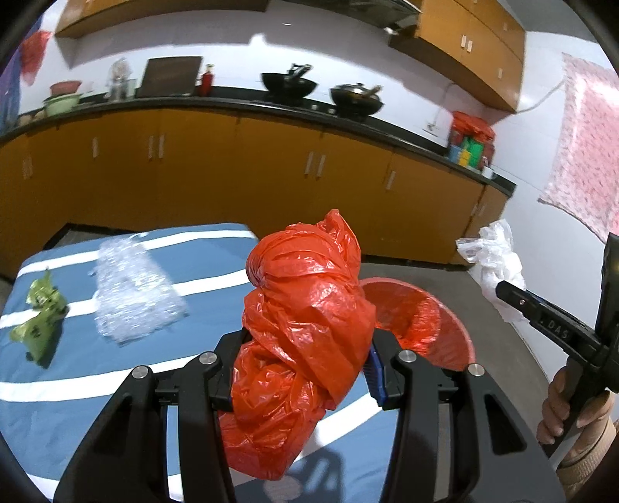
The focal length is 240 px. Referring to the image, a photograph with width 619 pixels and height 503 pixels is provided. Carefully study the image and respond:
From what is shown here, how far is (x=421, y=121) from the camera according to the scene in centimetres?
150.9

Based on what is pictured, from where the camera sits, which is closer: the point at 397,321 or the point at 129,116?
the point at 397,321

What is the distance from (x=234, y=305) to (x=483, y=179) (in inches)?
64.94

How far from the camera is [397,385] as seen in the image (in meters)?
0.06

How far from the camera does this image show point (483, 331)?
110.9 cm

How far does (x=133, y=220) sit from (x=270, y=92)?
100.9 centimetres

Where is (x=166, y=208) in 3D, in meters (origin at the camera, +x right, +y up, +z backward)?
(-0.721, 0.216, -1.039)

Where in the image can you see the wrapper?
(44,325)

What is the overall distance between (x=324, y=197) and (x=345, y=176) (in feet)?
0.49

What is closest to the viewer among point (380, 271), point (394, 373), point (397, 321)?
point (394, 373)

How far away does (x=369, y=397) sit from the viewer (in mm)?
242

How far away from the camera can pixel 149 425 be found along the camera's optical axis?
0.04m

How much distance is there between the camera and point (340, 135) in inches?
39.46

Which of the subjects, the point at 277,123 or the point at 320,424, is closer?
the point at 320,424

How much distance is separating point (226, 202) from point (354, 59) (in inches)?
50.81

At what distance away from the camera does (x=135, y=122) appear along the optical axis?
76.7 centimetres

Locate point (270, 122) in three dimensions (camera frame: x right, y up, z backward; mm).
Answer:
(-168, 559, -922)

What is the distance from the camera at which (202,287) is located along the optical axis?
0.34 m

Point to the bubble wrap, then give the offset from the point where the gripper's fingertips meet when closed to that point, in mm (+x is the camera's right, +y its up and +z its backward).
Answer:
(135, 290), offset (-232, -18, -124)
